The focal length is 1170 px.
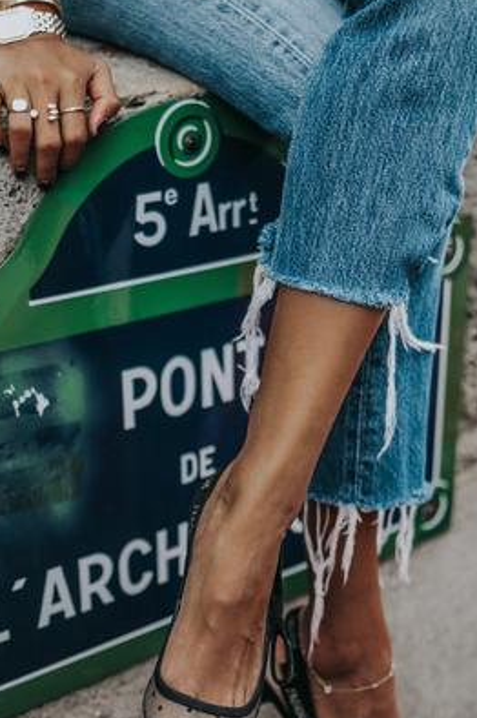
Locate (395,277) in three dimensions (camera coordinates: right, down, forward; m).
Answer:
(0.17, -0.09, 1.29)

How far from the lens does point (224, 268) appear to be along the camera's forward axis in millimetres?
1601

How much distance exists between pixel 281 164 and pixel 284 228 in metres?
0.33

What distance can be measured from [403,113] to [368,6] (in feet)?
0.45

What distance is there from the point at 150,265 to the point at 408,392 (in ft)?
1.22

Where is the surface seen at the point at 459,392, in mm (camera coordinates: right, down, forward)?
(383, 58, 2007)

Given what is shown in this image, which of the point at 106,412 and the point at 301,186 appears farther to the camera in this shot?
the point at 106,412

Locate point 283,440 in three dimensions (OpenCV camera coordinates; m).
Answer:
(0.05, 0.09, 1.29)

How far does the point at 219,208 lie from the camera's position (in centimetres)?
158

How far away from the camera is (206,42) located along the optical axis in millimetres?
1456

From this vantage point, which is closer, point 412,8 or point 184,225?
point 412,8

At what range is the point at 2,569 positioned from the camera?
4.96 ft

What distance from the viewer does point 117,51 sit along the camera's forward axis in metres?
1.61

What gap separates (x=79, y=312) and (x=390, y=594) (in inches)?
35.5

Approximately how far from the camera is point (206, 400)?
165cm

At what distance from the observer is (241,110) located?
154 centimetres

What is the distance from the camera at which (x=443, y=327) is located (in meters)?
1.92

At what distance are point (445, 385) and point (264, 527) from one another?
0.74m

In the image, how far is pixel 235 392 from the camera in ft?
5.50

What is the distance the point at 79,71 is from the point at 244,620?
26.7 inches
